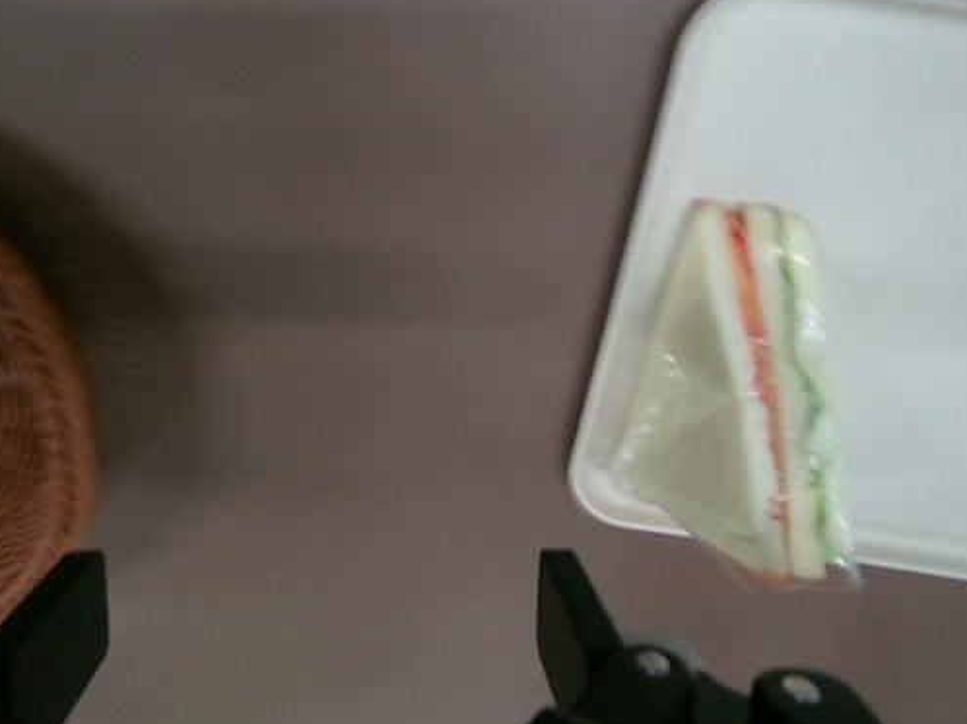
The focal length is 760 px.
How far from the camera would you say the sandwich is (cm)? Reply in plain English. The sandwich sits about 29cm away.
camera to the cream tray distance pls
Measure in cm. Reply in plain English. It's roughly 31cm from the lens.
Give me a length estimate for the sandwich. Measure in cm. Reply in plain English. That's around 15cm.
